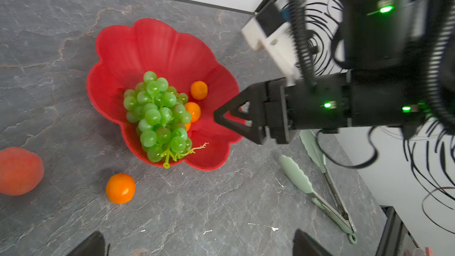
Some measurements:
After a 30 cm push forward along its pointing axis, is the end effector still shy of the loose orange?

no

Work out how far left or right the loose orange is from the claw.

The arm's lateral step to align the jaws with the loose orange is 8.7 cm left.

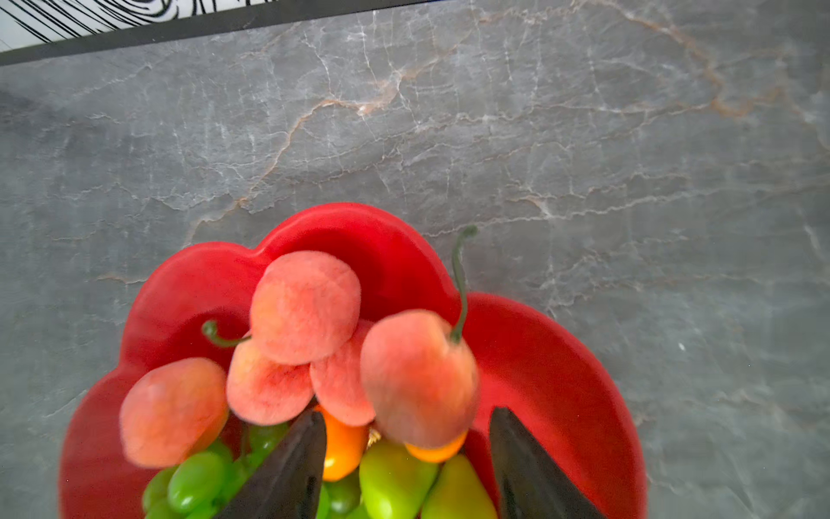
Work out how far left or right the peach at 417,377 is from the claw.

The arm's lateral step to align the jaws with the peach at 417,377 is 0.5 cm right.

